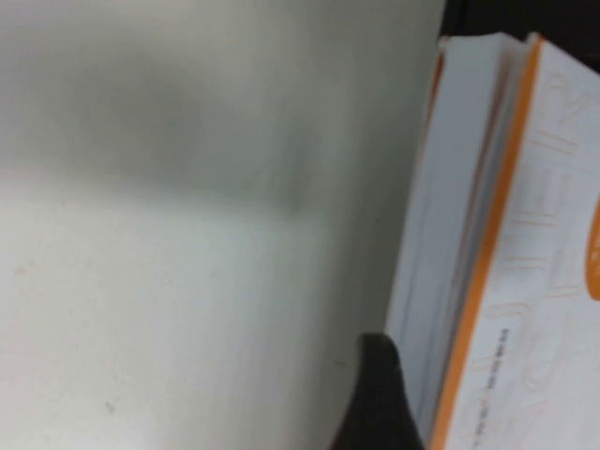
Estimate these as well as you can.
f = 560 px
Need to know if the spot at pixel x=410, y=420 is further from the camera than the spot at pixel x=348, y=342.
no
Identify whichever of the spot at pixel x=351, y=346 and the spot at pixel x=397, y=394 lies farther from the camera.
That's the spot at pixel x=351, y=346.
Depth reading at the spot at pixel x=367, y=394?
The camera is 87 millimeters from the spot at pixel x=367, y=394.
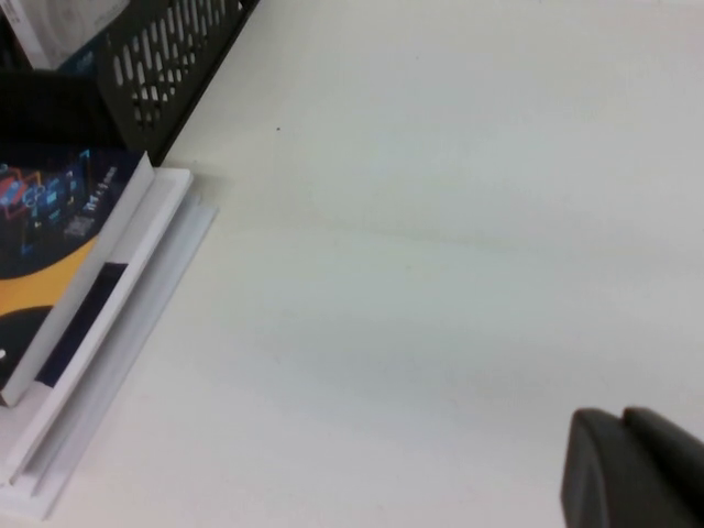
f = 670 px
Need to know if the spot at pixel x=286, y=150 is further from the camera than the spot at pixel x=37, y=318.
yes
Identify whichever of the spot at pixel x=386, y=144 and the spot at pixel x=495, y=272 lies farther from the camera.
That's the spot at pixel x=386, y=144.
Depth reading at the spot at pixel x=146, y=149?
The camera is 466 millimeters from the spot at pixel x=146, y=149.
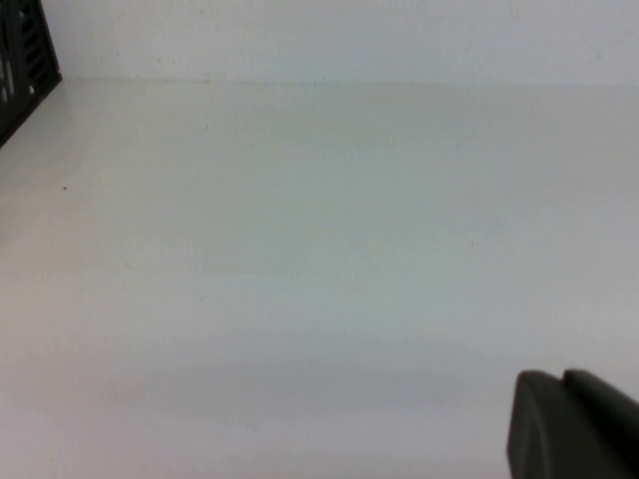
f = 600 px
Need to know if the spot at pixel x=571, y=40 is further from the camera than the spot at pixel x=37, y=169.
yes
Identify whichever of the spot at pixel x=584, y=302 and the spot at pixel x=216, y=119 lies farther from the camera.
That's the spot at pixel x=216, y=119.
Depth reading at the spot at pixel x=337, y=163?
The camera is 481 millimeters from the spot at pixel x=337, y=163.
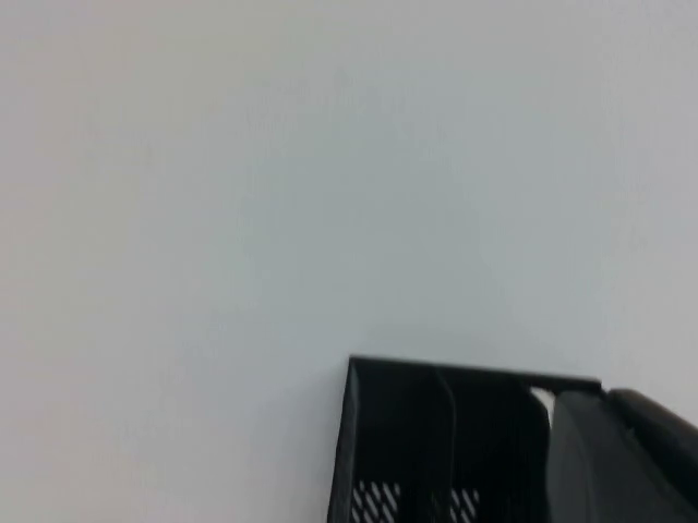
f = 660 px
Need to know if the spot at pixel x=612, y=414 is further from the camera than the spot at pixel x=175, y=135.
no
Identify whichever of the spot at pixel x=673, y=472 and the spot at pixel x=538, y=238 lies farther from the camera.
That's the spot at pixel x=538, y=238.
Depth reading at the spot at pixel x=189, y=501?
The camera is 642 millimeters from the spot at pixel x=189, y=501.
